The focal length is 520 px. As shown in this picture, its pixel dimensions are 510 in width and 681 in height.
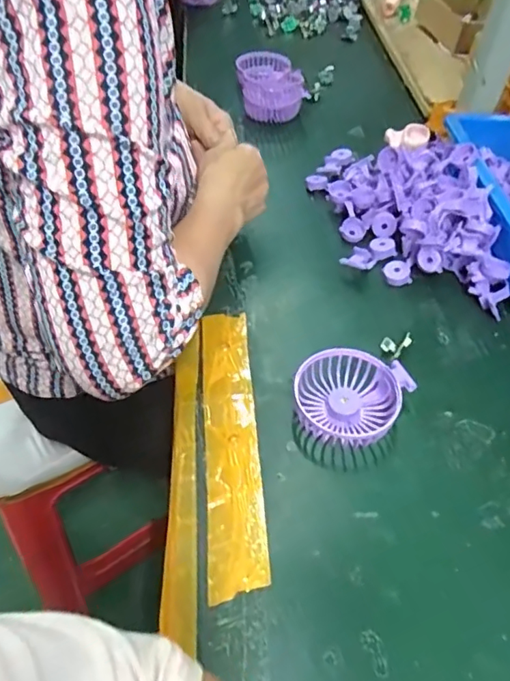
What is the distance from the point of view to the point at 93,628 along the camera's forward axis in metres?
0.229

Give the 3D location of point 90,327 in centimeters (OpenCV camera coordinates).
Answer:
(-11.4, -0.9, 36.1)

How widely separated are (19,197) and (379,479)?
1.117 feet

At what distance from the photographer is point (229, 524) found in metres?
0.398

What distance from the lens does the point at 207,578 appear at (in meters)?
0.373

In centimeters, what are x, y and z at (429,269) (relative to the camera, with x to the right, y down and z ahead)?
(19.1, -7.7, 57.0)

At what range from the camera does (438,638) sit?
0.352m

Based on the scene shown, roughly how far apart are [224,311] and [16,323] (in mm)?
220

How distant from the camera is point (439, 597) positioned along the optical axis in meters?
0.371

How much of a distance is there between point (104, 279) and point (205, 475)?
0.591ft

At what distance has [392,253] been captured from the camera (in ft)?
1.946

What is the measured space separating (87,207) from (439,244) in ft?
1.259

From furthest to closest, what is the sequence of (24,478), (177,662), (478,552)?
(24,478) → (478,552) → (177,662)

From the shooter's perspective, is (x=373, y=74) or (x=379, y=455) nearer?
(x=379, y=455)

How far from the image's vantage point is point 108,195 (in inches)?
13.06

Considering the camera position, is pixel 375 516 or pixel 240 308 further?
pixel 240 308

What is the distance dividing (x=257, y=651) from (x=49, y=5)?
0.418 meters

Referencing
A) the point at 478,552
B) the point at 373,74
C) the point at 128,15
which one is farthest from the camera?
the point at 373,74

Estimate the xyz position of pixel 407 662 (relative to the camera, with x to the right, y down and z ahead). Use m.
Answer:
(0.101, 0.212, 0.341)

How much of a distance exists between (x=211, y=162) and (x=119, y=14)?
0.718ft

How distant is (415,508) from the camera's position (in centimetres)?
41.2

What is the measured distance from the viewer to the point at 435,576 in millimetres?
381

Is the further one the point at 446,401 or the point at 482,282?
the point at 482,282
